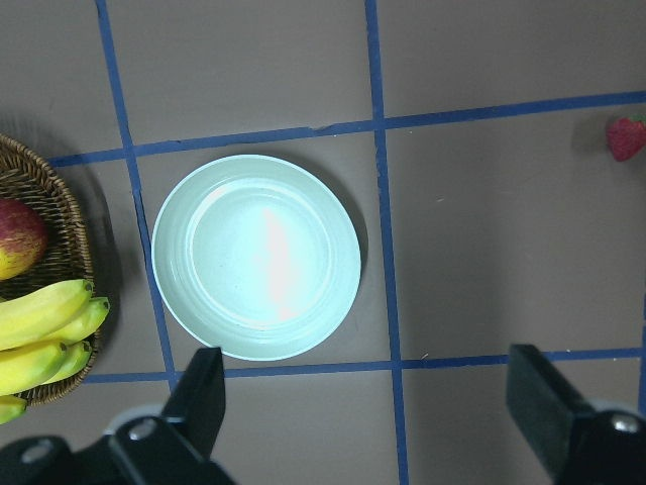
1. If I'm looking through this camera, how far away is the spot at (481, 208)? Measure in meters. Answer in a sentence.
The depth of the spot at (481, 208) is 0.43m.
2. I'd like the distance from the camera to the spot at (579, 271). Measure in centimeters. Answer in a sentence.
Seen from the camera, the spot at (579, 271) lies at a depth of 44cm.
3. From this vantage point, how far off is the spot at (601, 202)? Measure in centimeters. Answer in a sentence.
From the viewpoint of this photo, the spot at (601, 202) is 42cm away.
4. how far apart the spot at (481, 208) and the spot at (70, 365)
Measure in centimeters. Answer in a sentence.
The spot at (481, 208) and the spot at (70, 365) sit about 40cm from each other.
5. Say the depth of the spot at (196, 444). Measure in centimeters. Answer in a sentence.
Measured from the camera, the spot at (196, 444) is 11cm away.
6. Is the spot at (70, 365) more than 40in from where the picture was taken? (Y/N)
N.
